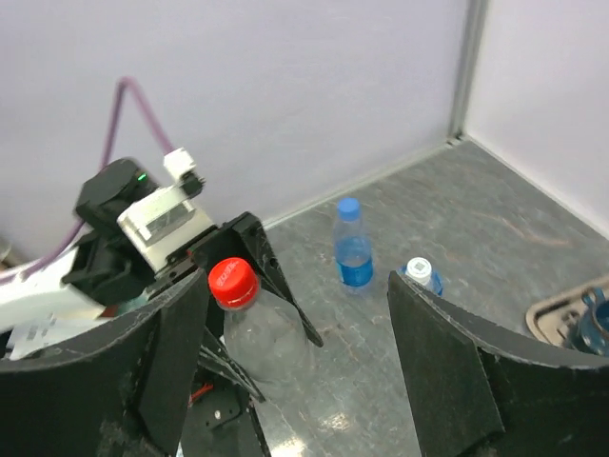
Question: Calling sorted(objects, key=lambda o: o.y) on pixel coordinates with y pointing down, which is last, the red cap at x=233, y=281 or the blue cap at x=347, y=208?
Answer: the red cap

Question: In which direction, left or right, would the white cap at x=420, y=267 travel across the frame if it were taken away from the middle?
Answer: right

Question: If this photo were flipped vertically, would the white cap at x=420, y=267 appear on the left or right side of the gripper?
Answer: right

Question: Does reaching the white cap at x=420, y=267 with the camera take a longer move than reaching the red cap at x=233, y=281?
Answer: yes

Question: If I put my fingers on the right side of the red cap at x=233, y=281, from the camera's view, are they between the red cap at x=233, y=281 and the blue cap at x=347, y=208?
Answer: yes

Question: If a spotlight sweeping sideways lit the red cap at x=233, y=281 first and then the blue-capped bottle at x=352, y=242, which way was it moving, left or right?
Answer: right

